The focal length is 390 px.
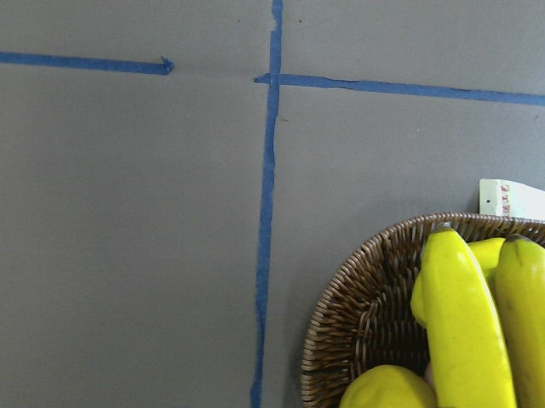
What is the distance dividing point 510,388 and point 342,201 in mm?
174

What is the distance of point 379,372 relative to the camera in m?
0.254

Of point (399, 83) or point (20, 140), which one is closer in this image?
point (20, 140)

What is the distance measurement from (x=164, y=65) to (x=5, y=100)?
0.429 ft

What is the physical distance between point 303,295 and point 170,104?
0.193 m

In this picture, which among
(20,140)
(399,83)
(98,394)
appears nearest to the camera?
(98,394)

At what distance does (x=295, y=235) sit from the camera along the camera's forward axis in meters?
0.323

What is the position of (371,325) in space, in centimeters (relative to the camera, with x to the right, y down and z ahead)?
(7.6, 9.6, 30.6)

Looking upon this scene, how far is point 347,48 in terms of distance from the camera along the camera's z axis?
35.5cm

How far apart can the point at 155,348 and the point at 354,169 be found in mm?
215

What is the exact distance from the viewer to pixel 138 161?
32.1 cm

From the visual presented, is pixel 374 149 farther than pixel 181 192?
Yes

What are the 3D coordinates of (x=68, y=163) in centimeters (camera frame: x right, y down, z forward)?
(-16.4, -3.1, 31.5)

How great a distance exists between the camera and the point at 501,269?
239 millimetres

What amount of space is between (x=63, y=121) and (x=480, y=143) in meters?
0.358

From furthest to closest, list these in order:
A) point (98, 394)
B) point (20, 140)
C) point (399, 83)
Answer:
point (399, 83)
point (20, 140)
point (98, 394)

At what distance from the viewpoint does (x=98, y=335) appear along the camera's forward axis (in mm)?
296

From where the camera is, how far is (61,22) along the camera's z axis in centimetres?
33.5

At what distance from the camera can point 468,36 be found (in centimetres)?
36.9

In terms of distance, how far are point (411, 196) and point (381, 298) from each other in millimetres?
92

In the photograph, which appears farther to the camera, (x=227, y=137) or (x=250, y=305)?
(x=227, y=137)

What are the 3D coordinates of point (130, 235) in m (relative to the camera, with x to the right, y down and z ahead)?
(-0.113, 0.026, 0.311)

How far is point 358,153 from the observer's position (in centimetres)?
34.0
